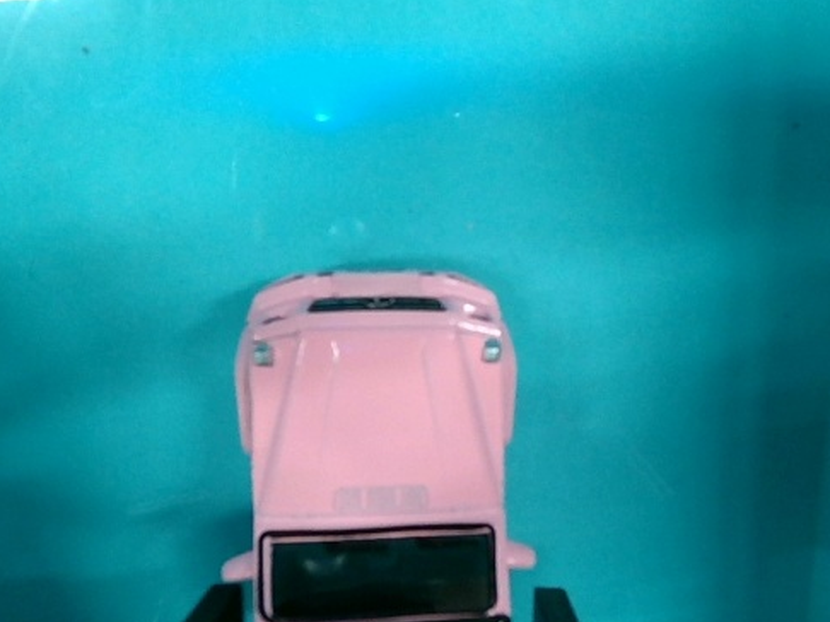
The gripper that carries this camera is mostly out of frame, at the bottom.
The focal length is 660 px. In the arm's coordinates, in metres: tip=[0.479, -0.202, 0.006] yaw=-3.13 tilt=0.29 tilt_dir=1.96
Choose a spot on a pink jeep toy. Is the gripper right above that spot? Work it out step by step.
Pink jeep toy: at (376, 458)
Where the gripper would land: (392, 615)
Offset right in the picture ≈ -0.001 m
Offset up in the picture ≈ 0.058 m
Picture right, in the arm's axes = (cos(yaw), sin(yaw)) = (cos(-3.13), sin(-3.13)) = (-1.000, -0.012)
Picture up, in the arm's axes = (-sin(yaw), cos(yaw)) = (0.012, -1.000)
Move = offset right * picture right + offset up * picture up = -0.001 * (-1.000, -0.012) + 0.058 * (0.012, -1.000) = (0.002, -0.058) m
Target = tip + move = (0.479, -0.202) + (0.002, -0.058) = (0.481, -0.260) m
Length of the move = sqrt(0.002^2 + (-0.058)^2) = 0.058 m
Lined up (within 0.02 m)? 0.058 >= 0.02, so no
